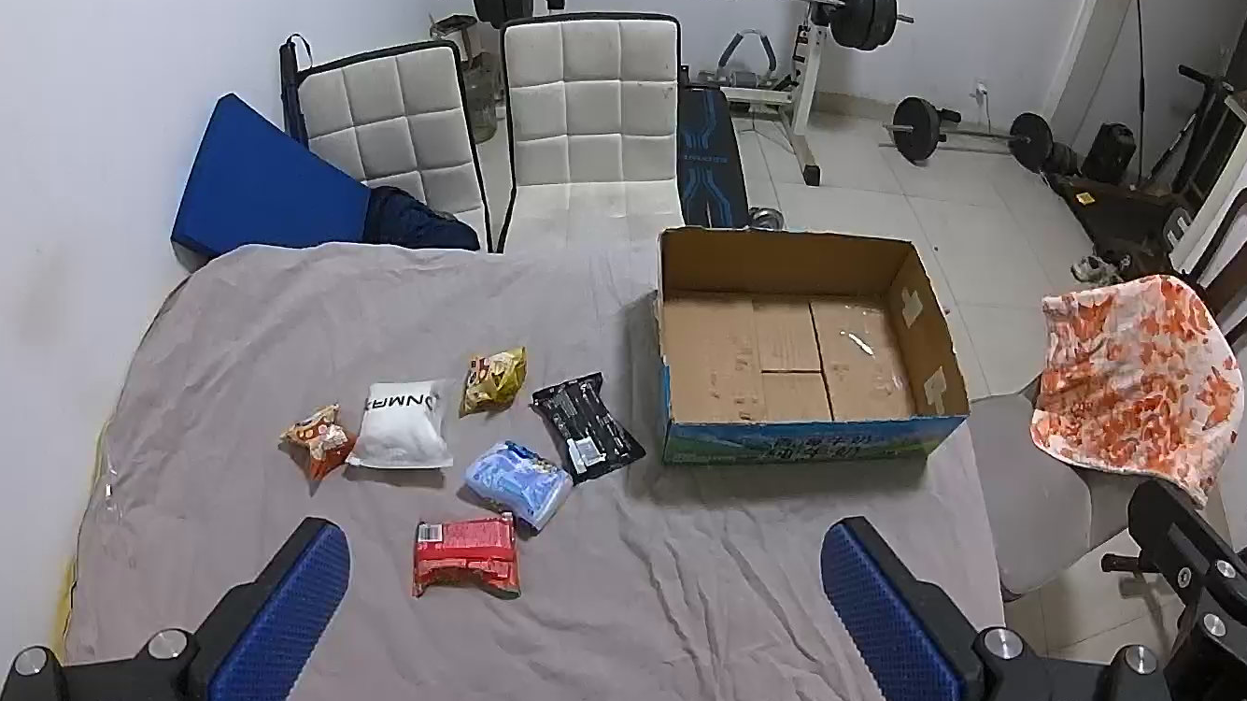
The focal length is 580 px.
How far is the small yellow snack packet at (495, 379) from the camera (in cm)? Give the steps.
Actual size ≈ 7.4 cm
Endpoints: (464, 386), (525, 374)
Size in the image = √((525 − 464)² + (386 − 374)²) = 62 px
Depth = focal length × actual size / size in the image = 580 × 7.4 / 62 = 69.2 cm
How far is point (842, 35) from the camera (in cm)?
171.3
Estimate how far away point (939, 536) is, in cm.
53.3
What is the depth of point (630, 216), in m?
1.30
